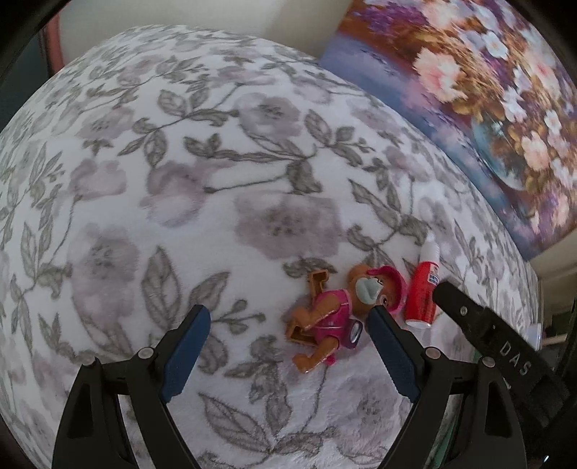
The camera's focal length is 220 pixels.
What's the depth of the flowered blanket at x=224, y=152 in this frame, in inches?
Roughly 6.1 in.

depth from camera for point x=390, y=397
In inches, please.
Depth: 5.1 in.

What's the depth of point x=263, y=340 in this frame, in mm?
Point x=263, y=340 sits about 123 mm away.

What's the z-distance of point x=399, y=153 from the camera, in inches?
8.4 in or so.

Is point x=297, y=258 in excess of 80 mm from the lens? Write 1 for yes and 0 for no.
1

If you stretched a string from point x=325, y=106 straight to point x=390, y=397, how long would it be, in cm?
~28.2 cm

